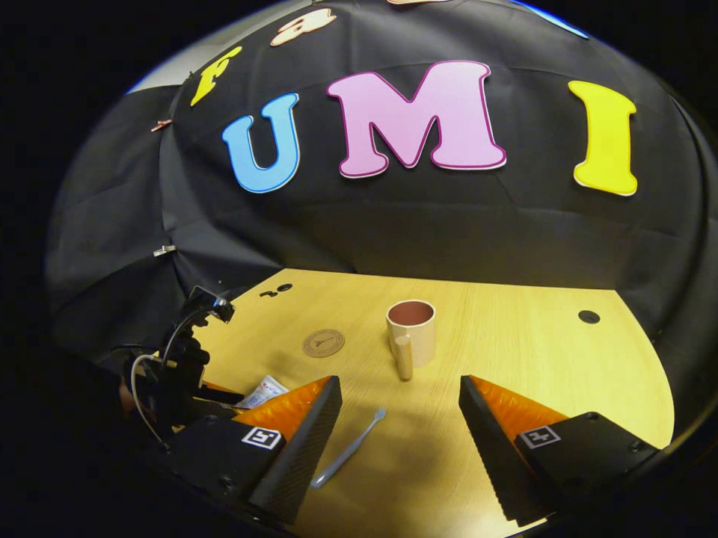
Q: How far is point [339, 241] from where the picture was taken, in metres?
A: Its depth is about 0.676 metres.
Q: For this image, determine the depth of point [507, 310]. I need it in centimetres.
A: 42.9 centimetres or so.
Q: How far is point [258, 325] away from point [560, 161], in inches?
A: About 31.9 inches, straight-line.
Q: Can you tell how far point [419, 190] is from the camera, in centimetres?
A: Point [419, 190] sits about 47.5 centimetres away.
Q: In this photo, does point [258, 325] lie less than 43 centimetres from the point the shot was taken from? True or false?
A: false
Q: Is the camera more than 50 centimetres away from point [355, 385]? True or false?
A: false
